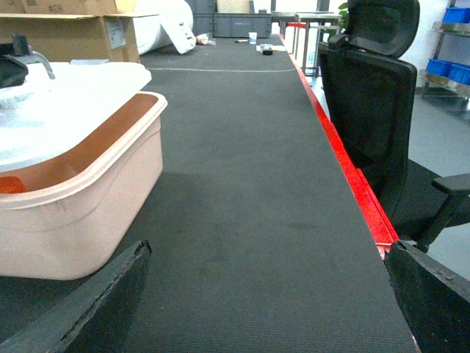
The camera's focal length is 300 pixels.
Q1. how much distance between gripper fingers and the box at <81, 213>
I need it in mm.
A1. 256 mm

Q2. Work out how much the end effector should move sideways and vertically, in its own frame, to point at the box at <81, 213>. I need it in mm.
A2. left 171 mm, then down 103 mm

